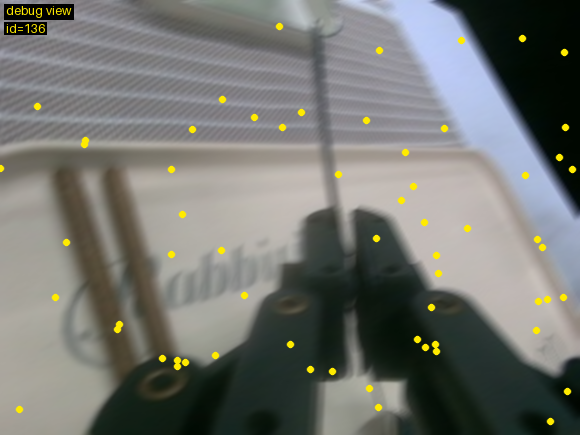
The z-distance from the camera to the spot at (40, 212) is 12.1 cm.
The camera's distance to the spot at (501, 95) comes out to 50.4 cm.
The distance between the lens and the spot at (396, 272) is 8.0 cm.
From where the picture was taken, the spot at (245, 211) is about 16.9 cm away.
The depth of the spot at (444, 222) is 26.9 cm.
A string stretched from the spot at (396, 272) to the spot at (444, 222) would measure 20.8 cm.
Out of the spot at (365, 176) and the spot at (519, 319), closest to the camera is the spot at (365, 176).
